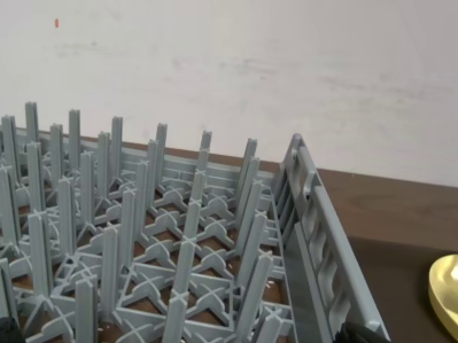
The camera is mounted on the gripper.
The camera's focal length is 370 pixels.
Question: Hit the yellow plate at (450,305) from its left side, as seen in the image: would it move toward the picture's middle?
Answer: no

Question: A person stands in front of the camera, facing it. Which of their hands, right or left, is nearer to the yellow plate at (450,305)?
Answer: left

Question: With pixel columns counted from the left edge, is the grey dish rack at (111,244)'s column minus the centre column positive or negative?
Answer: negative

